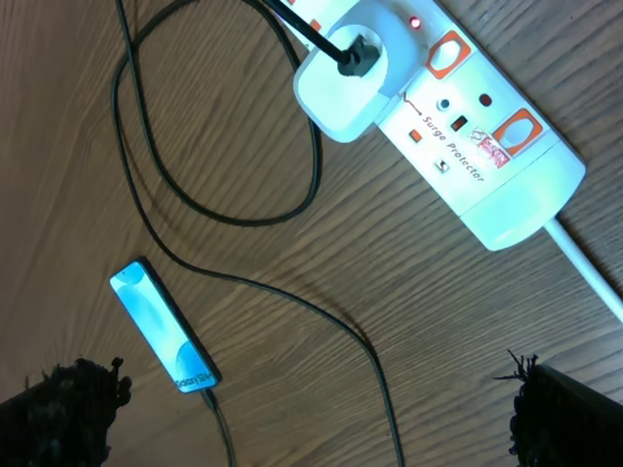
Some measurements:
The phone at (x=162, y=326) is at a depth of 455 millimetres.
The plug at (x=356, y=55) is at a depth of 199 millimetres.
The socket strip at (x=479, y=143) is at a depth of 220 millimetres.
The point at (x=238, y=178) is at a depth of 343 millimetres.
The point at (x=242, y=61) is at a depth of 302 millimetres.
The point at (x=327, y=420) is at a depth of 398 millimetres.
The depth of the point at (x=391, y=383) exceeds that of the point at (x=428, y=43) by 129 millimetres.
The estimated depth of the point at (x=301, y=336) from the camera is 374 millimetres.
